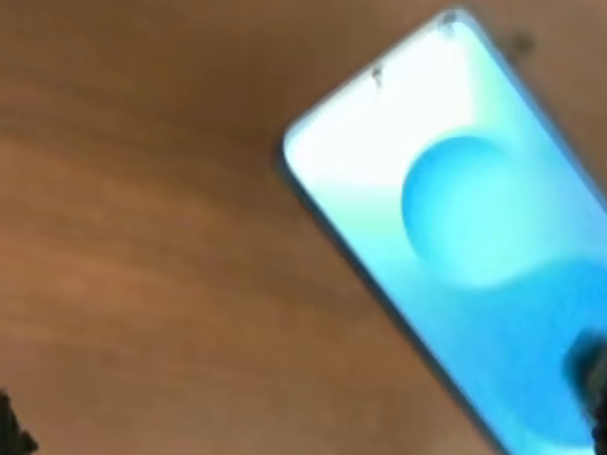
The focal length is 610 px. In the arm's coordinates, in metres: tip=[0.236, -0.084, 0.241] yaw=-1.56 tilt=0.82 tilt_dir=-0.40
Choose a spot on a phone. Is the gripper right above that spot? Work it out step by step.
Phone: pixel (465, 211)
Spot straight below the gripper: (119, 391)
Offset right in the picture ≈ 0.067 m
Offset up in the picture ≈ 0.053 m
Picture right, in the arm's axes = (cos(yaw), sin(yaw)) = (cos(-1.56), sin(-1.56)) = (0.011, -1.000)
Picture up, in the arm's axes = (-sin(yaw), cos(yaw)) = (1.000, 0.011)
Move = offset right · picture right + offset up · picture up = 0.067 · (0.011, -1.000) + 0.053 · (1.000, 0.011) = (0.054, -0.066) m
Goal = tip + move = (0.236, -0.084) + (0.054, -0.066) = (0.290, -0.150) m
Distance to move = √(0.054² + (-0.066)²) = 0.085 m
Lined up (within 0.02 m)? 0.085 ≥ 0.02, so no
